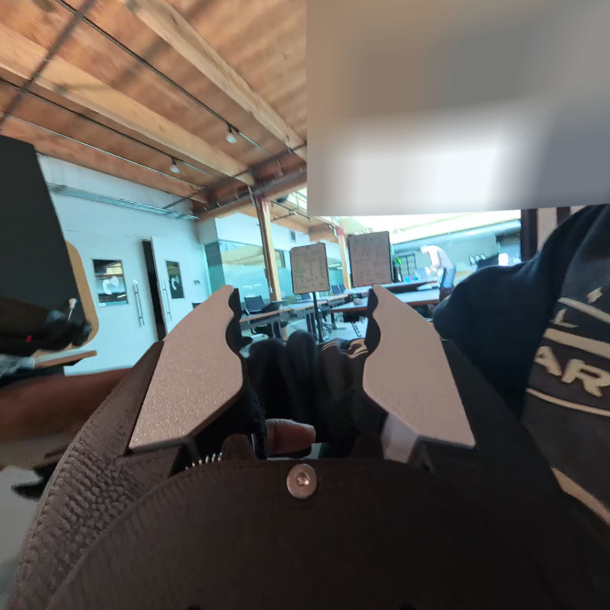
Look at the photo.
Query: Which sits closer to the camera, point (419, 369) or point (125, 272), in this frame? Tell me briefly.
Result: Point (419, 369) is closer.
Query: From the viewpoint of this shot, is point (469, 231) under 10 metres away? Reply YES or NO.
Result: YES
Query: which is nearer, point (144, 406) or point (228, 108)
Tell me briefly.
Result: It's point (144, 406).
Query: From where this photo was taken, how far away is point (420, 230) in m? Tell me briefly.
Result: Estimated at 4.98 metres.
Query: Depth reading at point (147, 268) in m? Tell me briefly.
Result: 4.86 metres, roughly.
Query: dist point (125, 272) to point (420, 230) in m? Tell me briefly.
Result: Roughly 5.50 metres.
